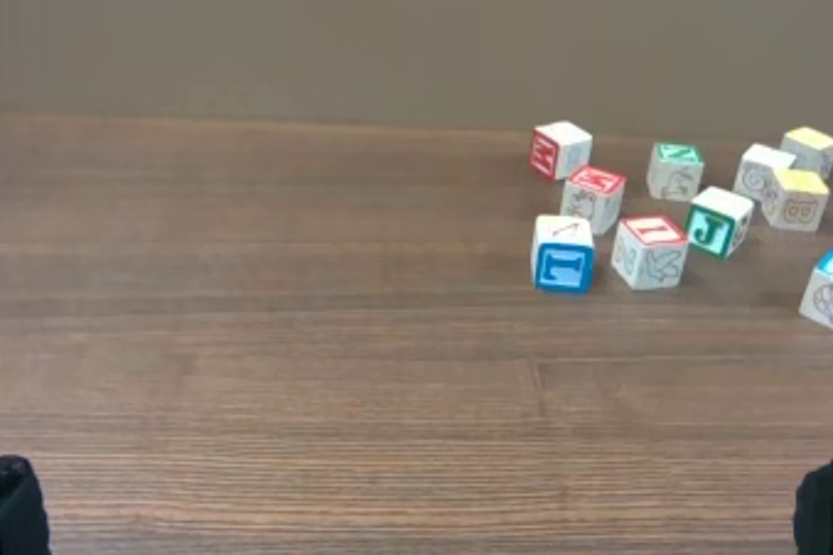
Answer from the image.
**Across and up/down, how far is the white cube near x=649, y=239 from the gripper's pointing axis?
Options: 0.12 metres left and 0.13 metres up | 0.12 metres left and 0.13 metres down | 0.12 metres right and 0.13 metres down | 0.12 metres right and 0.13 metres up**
0.12 metres right and 0.13 metres down

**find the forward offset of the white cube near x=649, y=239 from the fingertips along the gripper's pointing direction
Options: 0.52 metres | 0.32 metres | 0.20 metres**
0.32 metres

